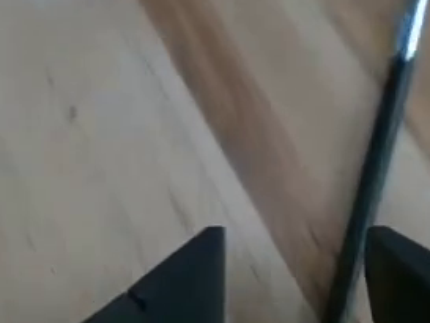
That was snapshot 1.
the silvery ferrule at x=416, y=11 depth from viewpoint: 13 cm
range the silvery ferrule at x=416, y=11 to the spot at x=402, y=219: 6 cm
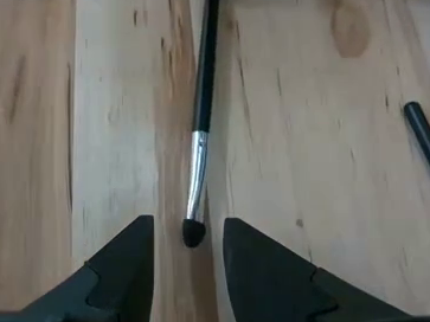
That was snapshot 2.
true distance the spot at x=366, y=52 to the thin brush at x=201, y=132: 8 cm
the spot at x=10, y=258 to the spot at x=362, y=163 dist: 12 cm
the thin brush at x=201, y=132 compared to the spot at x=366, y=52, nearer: The thin brush at x=201, y=132
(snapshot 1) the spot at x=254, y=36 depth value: 14 cm
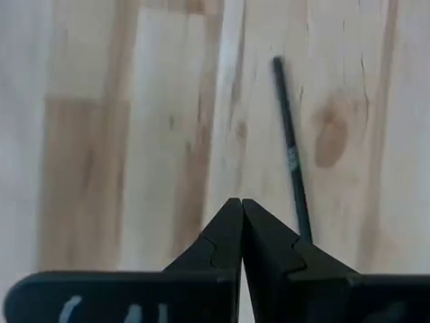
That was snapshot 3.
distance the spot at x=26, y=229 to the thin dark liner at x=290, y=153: 15 cm
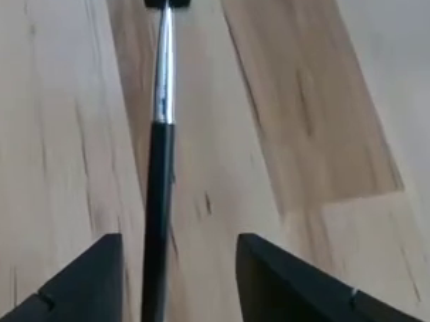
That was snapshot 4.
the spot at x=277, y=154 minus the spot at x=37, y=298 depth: 10 cm
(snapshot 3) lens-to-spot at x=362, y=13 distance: 15 cm
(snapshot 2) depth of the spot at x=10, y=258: 11 cm
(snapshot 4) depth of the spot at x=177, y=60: 17 cm
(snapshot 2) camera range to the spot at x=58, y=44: 13 cm
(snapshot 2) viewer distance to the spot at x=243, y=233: 10 cm
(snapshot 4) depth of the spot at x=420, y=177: 17 cm
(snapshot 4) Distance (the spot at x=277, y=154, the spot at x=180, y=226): 4 cm
